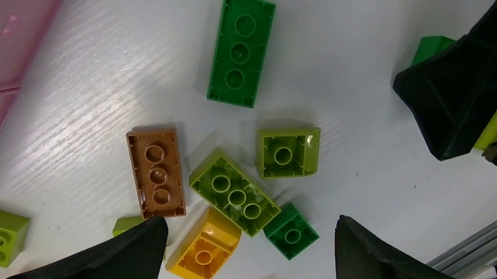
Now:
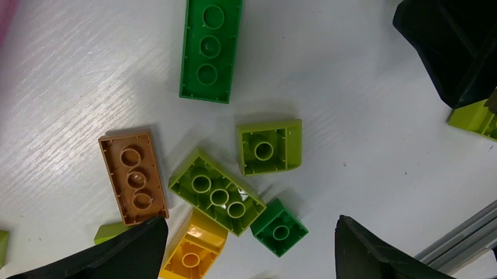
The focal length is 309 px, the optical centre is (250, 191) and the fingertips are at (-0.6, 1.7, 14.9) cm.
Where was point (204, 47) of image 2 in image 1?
[234, 53]
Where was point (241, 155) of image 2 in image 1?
[262, 158]
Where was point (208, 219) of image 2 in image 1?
[224, 219]
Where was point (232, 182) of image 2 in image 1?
[250, 184]
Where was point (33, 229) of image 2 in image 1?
[53, 217]
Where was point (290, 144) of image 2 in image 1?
[308, 151]
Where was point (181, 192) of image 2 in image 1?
[201, 190]
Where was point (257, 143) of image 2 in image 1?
[277, 148]
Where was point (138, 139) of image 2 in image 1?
[164, 136]
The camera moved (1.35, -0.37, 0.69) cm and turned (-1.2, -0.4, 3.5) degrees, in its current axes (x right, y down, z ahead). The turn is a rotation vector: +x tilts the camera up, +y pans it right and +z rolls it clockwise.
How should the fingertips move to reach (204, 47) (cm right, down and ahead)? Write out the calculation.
Same point in image 1: (234, 53)
Lens distortion: small
With the camera's turn undone = (234, 53) rotated by (1.2, 0.4, -3.5) degrees = (227, 46)
Shift in x = 227 − 204 = 23 px
Pixels from centre = 227 − 250 = -23 px
Depth = (focal length × move right − pixels from centre × move ahead) / shift = (309 × 1.35 − (-23) × 0.69) / 23 = (417.15 − (-15.87)) / 23 = 433.02 / 23 = 18.8 cm
Right of the camera = (x − centre x) × depth / focal length = (204 − 250) × 18.8 / 309 = -2.8 cm
Down from the camera = (y − centre y) × depth / focal length = (47 − 191) × 18.8 / 309 = -8.8 cm
Offset = (right, down, depth) − fingertips = (-2.8, -8.8, 18.8) − (-0.6, 1.7, 14.9) = (-2.2, -10.5, 3.9) cm
Between the fingers? no
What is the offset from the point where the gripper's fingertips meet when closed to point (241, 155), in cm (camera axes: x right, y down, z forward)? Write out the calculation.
Same point in image 1: (262, 158)
Lens distortion: small
With the camera's turn undone = (262, 158) rotated by (1.2, 0.4, -3.5) degrees = (262, 151)
Shift in x = 262 − 241 = 21 px
Pixels from centre = 262 − 250 = 12 px
Depth = (focal length × move right − pixels from centre × move ahead) / shift = (309 × 1.35 − 12 × 0.69) / 21 = (417.15 − 8.28) / 21 = 408.87 / 21 = 19.5 cm
Right of the camera = (x − centre x) × depth / focal length = (241 − 250) × 19.5 / 309 = -0.6 cm
Down from the camera = (y − centre y) × depth / focal length = (155 − 191) × 19.5 / 309 = -2.3 cm
Offset = (right, down, depth) − fingertips = (-0.6, -2.3, 19.5) − (-0.6, 1.7, 14.9) = (0.0, -4.0, 4.6) cm
Between the fingers? no
